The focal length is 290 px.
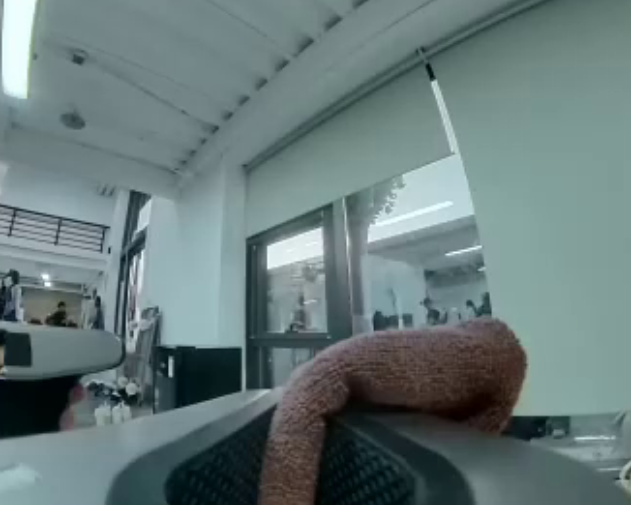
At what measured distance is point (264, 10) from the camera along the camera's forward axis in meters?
1.445

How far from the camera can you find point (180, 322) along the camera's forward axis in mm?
2619

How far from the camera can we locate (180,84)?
6.293ft

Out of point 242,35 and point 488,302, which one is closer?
point 488,302

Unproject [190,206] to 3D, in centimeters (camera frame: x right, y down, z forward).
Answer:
(-128.9, -47.9, 285.1)

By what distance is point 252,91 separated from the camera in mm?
2106

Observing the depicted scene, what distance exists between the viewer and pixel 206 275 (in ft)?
7.774

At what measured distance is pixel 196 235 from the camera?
2.644 metres

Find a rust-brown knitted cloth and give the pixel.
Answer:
[300,440]

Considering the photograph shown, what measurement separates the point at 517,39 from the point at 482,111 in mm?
439

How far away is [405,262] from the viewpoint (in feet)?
4.905

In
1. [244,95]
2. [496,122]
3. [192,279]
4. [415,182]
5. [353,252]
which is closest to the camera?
[496,122]

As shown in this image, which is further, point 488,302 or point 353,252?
point 353,252

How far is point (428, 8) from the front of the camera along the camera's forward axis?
1.210 metres

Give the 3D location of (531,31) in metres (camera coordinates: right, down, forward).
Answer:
(1.049, -1.059, 1.017)

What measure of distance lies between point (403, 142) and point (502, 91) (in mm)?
559

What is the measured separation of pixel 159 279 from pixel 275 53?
273.6 centimetres

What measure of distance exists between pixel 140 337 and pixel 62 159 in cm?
217.9
